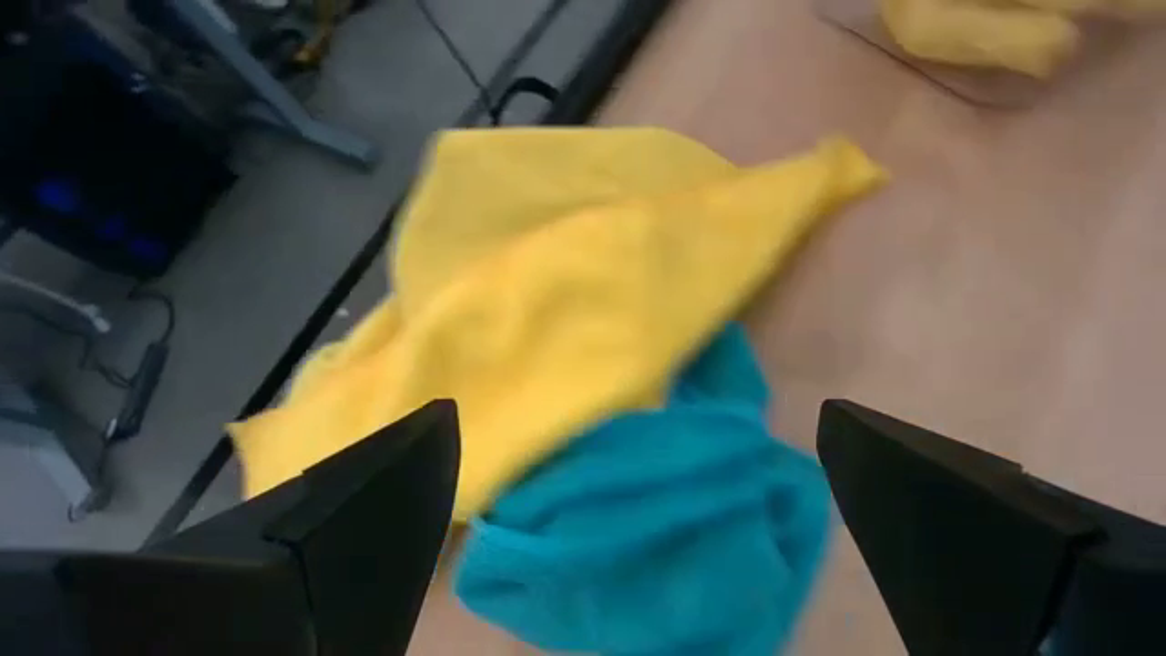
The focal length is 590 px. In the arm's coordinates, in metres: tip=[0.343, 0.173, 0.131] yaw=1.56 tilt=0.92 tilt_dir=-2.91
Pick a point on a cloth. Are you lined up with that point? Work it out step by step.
Cloth: at (645, 549)
Spot straight below the gripper: (715, 543)
Offset right in the image ≈ -0.022 m
Offset up in the image ≈ -0.001 m
Image right, in the arm's axes = (cos(yaw), sin(yaw)) = (cos(1.56), sin(1.56)) = (0.011, 1.000)
Image up, in the arm's axes = (-sin(yaw), cos(yaw)) = (-1.000, 0.011)
Move = offset right × image right + offset up × image up = -0.022 × (0.011, 1.000) + (-0.001) × (-1.000, 0.011) = (0.001, -0.022) m
New position = tip + move = (0.343, 0.173) + (0.001, -0.022) = (0.344, 0.151) m
Length of the move = √(0.001² + (-0.022)²) = 0.022 m
Lined up (within 0.02 m)? 0.022 ≥ 0.02, so no
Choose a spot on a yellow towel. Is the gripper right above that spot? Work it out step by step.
Yellow towel: at (589, 243)
Spot straight below the gripper: (715, 543)
Offset right in the image ≈ -0.032 m
Offset up in the image ≈ 0.108 m
Image right, in the arm's axes = (cos(yaw), sin(yaw)) = (cos(1.56), sin(1.56)) = (0.011, 1.000)
Image up, in the arm's axes = (-sin(yaw), cos(yaw)) = (-1.000, 0.011)
Move = offset right × image right + offset up × image up = -0.032 × (0.011, 1.000) + 0.108 × (-1.000, 0.011) = (-0.108, -0.031) m
New position = tip + move = (0.343, 0.173) + (-0.108, -0.031) = (0.235, 0.142) m
Length of the move = √((-0.108)² + (-0.031)²) = 0.112 m
Lined up (within 0.02 m)? 0.112 ≥ 0.02, so no
